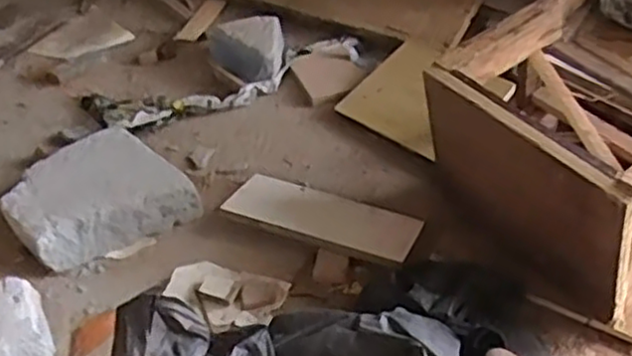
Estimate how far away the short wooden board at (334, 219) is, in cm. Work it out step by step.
Edge pixels: (232, 193), (413, 246)
Real size ≈ 25.7 cm
Apparent size = √((413 - 232)² + (246 - 193)²) = 189 px
Focal length ≈ 700 px
Distance from the camera = focal length × real size / apparent size = 700 × 25.7 / 189 = 95.2 cm
